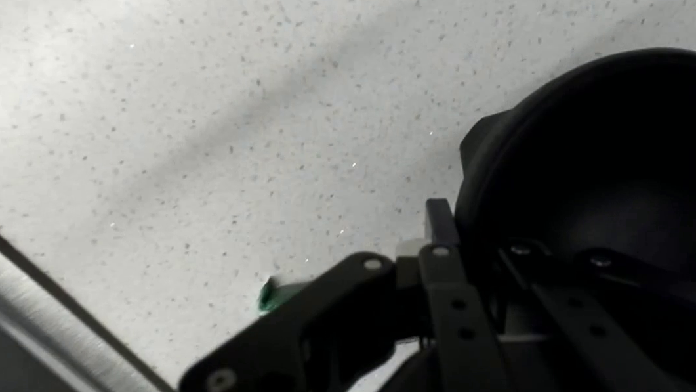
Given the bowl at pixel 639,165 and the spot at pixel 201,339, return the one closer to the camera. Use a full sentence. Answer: Between the bowl at pixel 639,165 and the spot at pixel 201,339, the one more in the foreground is the bowl at pixel 639,165.
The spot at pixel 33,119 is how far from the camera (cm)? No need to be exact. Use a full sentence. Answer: Relative to the camera, the spot at pixel 33,119 sits at a depth of 26 centimetres.
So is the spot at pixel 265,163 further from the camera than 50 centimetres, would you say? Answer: no
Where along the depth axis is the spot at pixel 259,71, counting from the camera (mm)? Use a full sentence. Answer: The distance between the lens and the spot at pixel 259,71 is 255 millimetres.
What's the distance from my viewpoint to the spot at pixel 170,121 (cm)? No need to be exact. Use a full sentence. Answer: The spot at pixel 170,121 sits 26 centimetres from the camera.
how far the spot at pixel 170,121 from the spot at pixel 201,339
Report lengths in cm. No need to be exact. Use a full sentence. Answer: Measured point to point, the spot at pixel 170,121 and the spot at pixel 201,339 are 14 centimetres apart.
